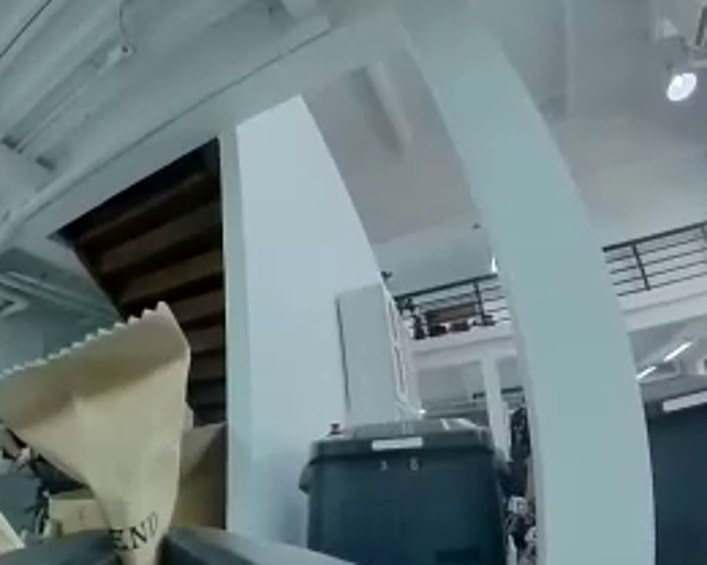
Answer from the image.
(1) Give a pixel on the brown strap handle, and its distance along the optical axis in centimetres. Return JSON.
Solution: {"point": null, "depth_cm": null}
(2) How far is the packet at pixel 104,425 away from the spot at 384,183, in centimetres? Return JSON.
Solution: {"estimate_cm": 663}
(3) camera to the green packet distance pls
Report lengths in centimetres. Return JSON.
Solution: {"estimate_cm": null}
